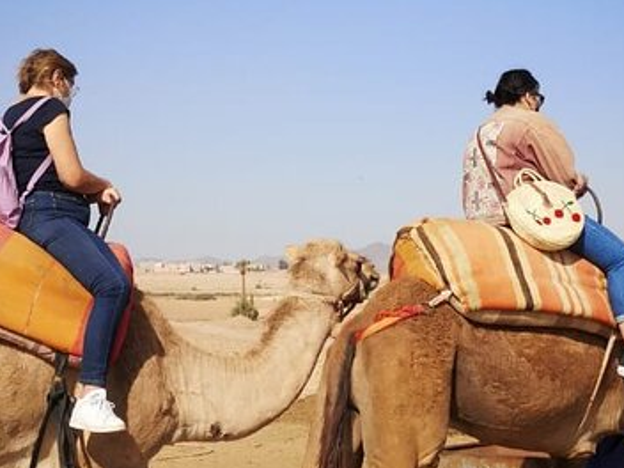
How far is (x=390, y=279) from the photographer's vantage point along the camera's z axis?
6.34m

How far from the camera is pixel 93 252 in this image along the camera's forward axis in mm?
5657

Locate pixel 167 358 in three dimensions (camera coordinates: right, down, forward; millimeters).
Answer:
(-814, 705, 6109)

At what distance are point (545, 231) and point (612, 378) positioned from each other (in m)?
1.09

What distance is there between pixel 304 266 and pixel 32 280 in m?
1.62

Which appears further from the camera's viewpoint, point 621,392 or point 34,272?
point 621,392

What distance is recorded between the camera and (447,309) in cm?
583

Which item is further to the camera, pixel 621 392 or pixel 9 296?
pixel 621 392

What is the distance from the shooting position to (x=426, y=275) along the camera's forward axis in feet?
19.5

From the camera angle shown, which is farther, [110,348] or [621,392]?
[621,392]

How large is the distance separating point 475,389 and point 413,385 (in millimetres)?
444

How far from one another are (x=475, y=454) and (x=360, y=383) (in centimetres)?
267

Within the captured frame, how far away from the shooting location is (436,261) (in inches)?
234

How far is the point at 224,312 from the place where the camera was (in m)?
51.4

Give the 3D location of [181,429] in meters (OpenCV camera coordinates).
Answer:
(-0.73, 1.10, 6.10)

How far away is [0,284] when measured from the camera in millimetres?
5469

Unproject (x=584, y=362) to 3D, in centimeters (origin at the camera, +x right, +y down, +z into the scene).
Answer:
(159, 75, 625)

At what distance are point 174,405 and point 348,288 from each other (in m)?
1.21

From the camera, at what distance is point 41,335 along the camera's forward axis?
18.1ft

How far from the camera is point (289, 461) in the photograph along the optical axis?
13.5 meters

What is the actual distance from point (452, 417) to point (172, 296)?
2732 inches
